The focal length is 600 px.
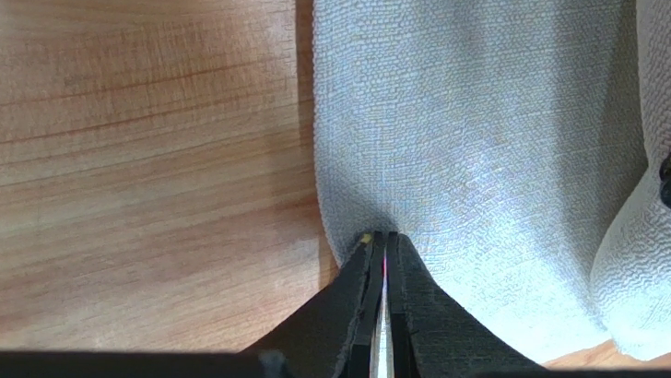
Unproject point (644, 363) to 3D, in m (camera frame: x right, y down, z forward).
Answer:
(0.131, 0.074, 0.244)

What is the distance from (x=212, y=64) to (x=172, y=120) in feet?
0.044

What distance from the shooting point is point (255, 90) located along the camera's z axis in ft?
0.397

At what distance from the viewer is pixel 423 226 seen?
0.150m

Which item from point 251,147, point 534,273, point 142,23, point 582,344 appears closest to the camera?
point 142,23

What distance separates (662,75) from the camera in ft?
0.301

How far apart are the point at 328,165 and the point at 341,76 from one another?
20mm

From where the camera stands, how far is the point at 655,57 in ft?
0.304

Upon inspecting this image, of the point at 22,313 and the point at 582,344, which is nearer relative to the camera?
the point at 22,313

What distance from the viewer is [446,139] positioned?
0.139m

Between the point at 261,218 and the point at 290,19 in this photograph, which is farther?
the point at 261,218

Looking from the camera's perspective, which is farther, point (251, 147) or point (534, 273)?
point (534, 273)

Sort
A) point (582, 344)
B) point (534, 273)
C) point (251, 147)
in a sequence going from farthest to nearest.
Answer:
point (582, 344) → point (534, 273) → point (251, 147)

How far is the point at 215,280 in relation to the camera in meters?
0.145

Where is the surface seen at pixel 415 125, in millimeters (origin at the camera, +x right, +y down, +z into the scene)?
(18, -14, 134)

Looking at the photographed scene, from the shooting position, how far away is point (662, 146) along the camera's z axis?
0.092 metres

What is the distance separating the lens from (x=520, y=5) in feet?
0.417

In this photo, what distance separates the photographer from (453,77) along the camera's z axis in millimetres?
131

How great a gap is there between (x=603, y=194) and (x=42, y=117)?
14.0cm

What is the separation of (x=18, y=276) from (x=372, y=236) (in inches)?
2.94

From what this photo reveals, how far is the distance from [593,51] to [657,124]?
5.2 cm

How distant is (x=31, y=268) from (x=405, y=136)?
0.082 metres

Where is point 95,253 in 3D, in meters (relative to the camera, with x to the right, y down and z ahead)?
(-0.050, 0.013, 0.130)
